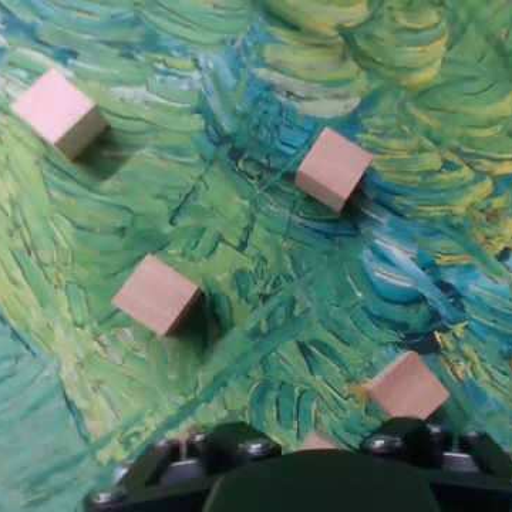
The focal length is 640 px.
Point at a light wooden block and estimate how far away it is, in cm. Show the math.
Location: (158, 296)
Edges: (131, 277), (182, 315)
Size in pixels = √((182 - 131)² + (315 - 277)²) = 64 px
Physical size ≈ 3.1 cm
Distance = focal length · physical size / size in pixels = 640 · 3.1 / 64 = 31.0 cm
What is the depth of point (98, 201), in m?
0.346
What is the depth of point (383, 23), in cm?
38.2
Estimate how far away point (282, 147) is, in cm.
36.3
